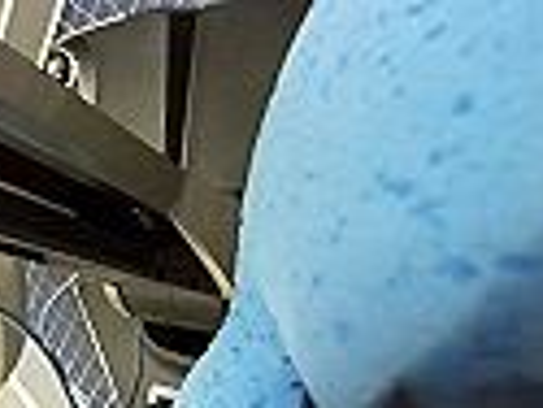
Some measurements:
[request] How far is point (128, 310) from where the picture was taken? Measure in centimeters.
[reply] 38.2 centimeters
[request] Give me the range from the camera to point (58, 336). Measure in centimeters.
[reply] 107.8 centimeters
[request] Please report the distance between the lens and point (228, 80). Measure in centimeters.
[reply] 47.4 centimeters
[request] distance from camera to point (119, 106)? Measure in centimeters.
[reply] 50.6 centimeters
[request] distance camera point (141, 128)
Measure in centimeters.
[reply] 48.9 centimeters
